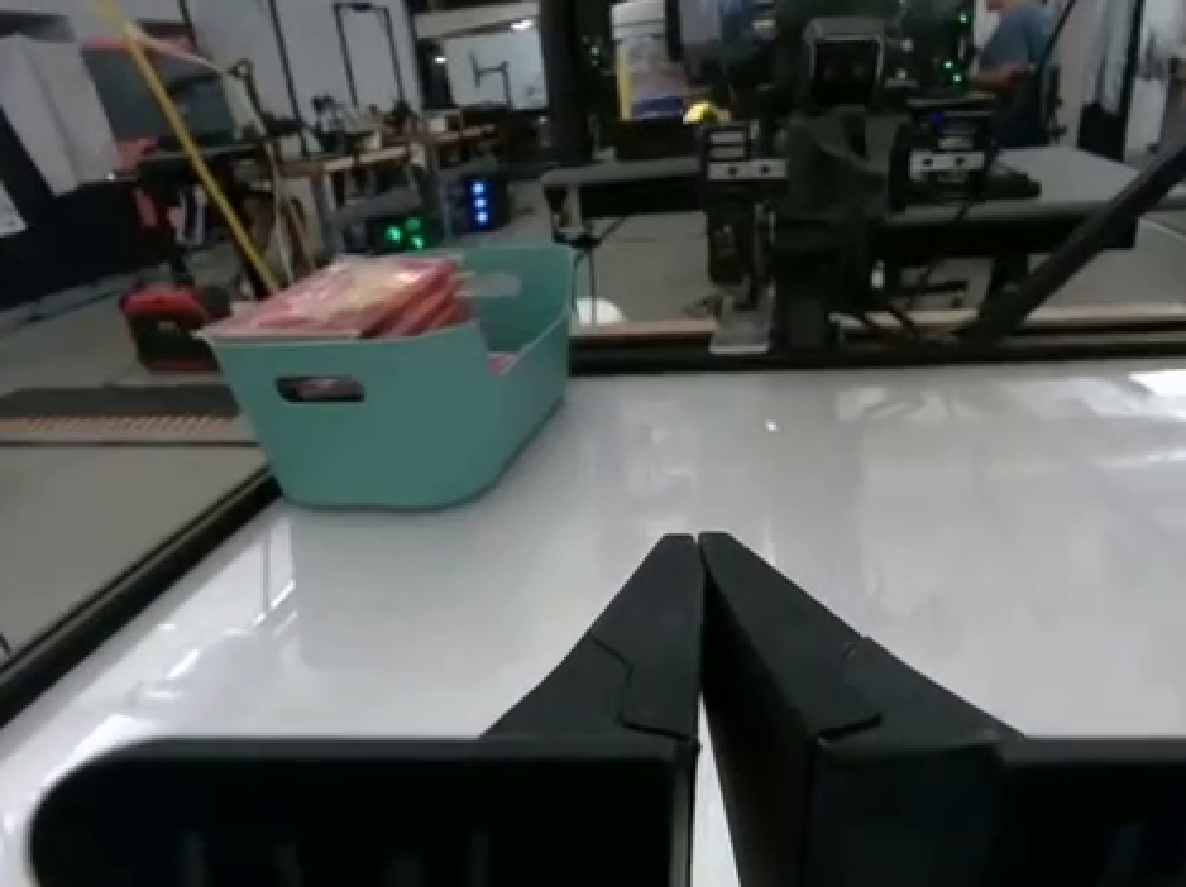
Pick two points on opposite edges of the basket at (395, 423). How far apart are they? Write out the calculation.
Physical size ≈ 23.1 cm
Edges: (265, 447), (567, 338)
Apparent size = √((567 - 265)² + (447 - 338)²) = 321 px
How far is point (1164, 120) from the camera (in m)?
3.748
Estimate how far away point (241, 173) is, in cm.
395.8
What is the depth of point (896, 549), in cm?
43.6
